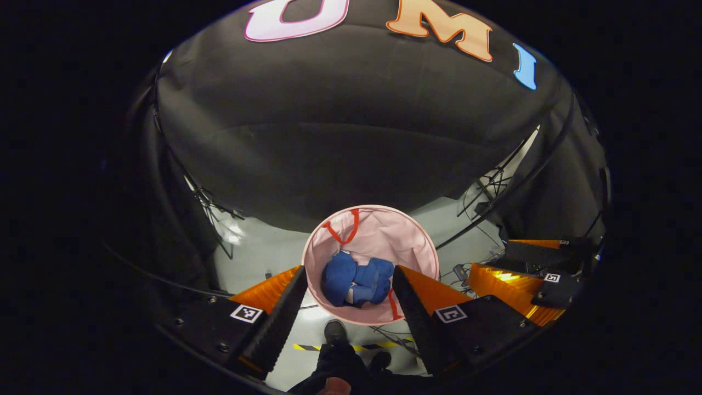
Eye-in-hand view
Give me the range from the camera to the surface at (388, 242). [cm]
61.8 cm
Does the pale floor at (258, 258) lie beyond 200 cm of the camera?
no
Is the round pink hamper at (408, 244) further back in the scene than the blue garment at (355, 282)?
no
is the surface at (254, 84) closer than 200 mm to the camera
no
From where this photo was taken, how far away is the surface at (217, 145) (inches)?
16.6 in
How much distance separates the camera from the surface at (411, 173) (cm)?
59.0 cm
